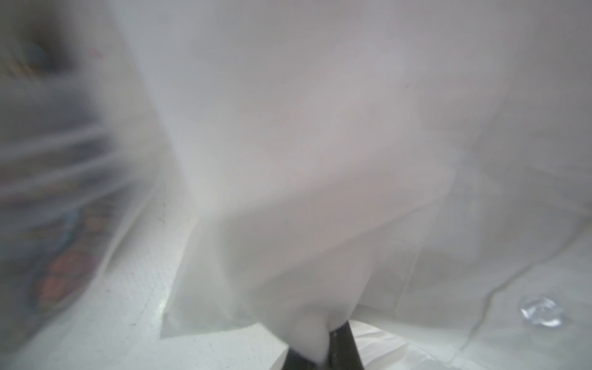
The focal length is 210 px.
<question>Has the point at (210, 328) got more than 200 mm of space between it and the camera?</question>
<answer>no</answer>
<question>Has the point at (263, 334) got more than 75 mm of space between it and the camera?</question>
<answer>yes</answer>
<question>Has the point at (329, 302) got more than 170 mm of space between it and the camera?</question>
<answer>no</answer>
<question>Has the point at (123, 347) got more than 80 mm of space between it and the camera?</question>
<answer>yes</answer>
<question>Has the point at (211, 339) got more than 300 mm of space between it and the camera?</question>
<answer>no</answer>
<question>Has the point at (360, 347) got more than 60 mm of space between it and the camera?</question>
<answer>yes</answer>
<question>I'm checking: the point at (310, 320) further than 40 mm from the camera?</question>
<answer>yes</answer>
